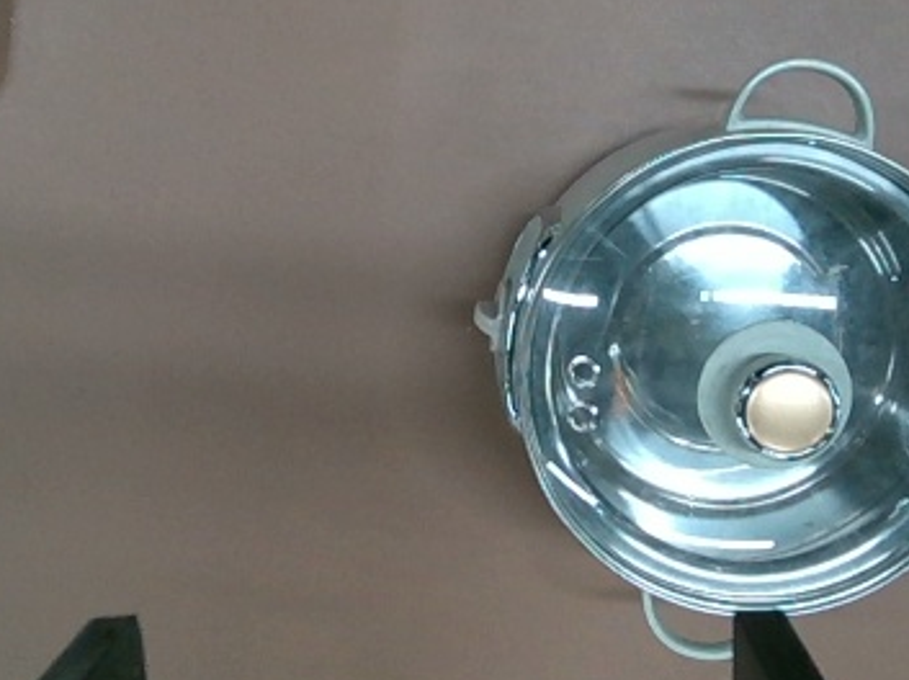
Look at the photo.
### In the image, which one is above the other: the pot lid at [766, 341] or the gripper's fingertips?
the pot lid at [766, 341]

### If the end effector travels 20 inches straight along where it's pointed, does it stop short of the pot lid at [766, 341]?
no

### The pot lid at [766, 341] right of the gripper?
yes

